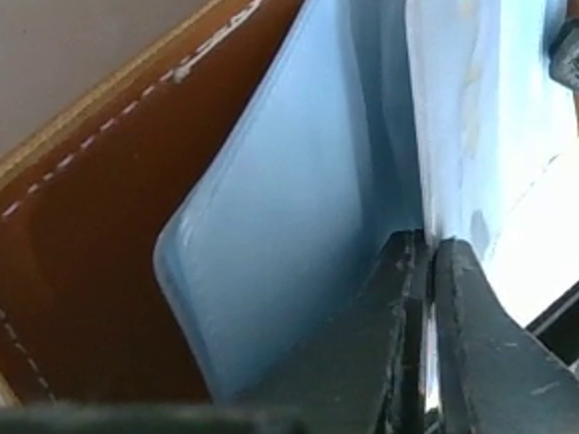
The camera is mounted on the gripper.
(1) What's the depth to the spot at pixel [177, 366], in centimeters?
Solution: 14.4 cm
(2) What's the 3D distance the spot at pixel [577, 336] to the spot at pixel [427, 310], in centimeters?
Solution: 19.0 cm
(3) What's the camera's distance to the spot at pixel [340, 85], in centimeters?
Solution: 13.4 cm
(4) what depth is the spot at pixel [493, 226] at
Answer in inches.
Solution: 7.4 in
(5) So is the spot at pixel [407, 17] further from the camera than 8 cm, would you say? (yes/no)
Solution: yes
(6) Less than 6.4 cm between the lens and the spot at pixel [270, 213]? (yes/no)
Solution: no
